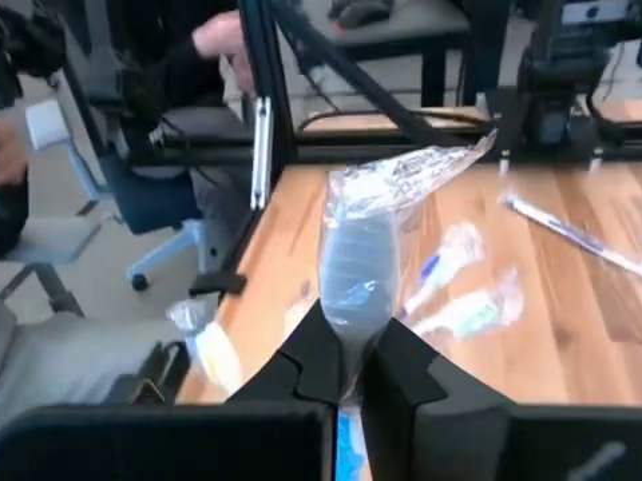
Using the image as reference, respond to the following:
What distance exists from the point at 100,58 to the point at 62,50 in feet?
0.313

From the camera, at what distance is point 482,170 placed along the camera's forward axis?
0.587 meters

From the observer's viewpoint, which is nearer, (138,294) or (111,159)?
(111,159)

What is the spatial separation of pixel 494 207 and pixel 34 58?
555 millimetres

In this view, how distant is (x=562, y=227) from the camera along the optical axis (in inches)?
18.82

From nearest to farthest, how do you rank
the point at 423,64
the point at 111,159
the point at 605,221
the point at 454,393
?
the point at 454,393, the point at 605,221, the point at 423,64, the point at 111,159

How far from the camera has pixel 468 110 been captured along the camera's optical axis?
71.6cm

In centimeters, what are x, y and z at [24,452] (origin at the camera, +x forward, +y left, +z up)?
(3.5, 2.5, -1.8)

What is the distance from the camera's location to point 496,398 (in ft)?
0.206

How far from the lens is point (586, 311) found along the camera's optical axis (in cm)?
39.7

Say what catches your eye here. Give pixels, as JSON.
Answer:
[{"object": "plastic-wrapped toothbrush", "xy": [360, 261]}]

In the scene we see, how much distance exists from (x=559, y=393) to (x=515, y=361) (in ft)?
0.127

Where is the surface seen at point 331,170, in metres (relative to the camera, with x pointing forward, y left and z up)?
(0.635, -0.014, 0.102)

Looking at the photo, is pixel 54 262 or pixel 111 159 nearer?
pixel 54 262

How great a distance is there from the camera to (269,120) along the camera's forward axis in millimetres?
591

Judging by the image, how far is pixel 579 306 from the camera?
40.2cm

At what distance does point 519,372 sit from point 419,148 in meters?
0.349

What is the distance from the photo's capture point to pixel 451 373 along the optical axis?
0.224 ft
